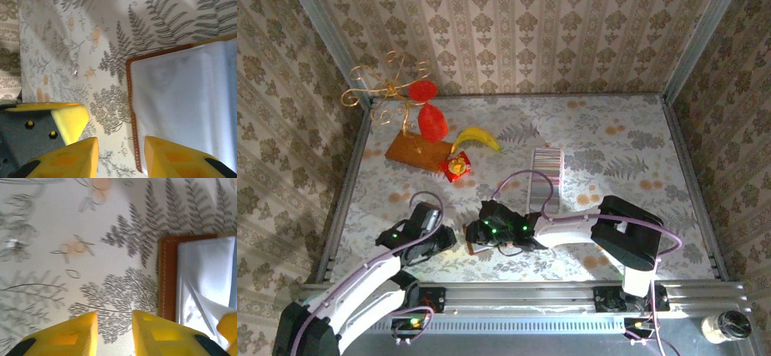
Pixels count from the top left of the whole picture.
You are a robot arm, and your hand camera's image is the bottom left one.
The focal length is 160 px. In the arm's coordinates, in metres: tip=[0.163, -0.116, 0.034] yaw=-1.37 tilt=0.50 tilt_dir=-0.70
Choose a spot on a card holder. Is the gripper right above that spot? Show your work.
Card holder: pixel (205, 280)
Going straight down, the gripper lands at: (101, 303)
Gap right in the image ≈ 0.086 m
Gap up in the image ≈ 0.009 m
Image right, in the arm's axes = (cos(yaw), sin(yaw)) = (cos(-1.37), sin(-1.37)) = (0.199, -0.980)
Image up, in the arm's axes = (-sin(yaw), cos(yaw)) = (0.980, 0.199)
Move = gap right * image right + gap up * image up = 0.086 * (0.199, -0.980) + 0.009 * (0.980, 0.199) = (0.026, -0.082) m
Goal = tip + move = (0.163, -0.116) + (0.026, -0.082) = (0.189, -0.198) m
Distance to move = sqrt(0.026^2 + (-0.082)^2) = 0.086 m
Lined up (within 0.02 m)? 0.086 >= 0.02, so no
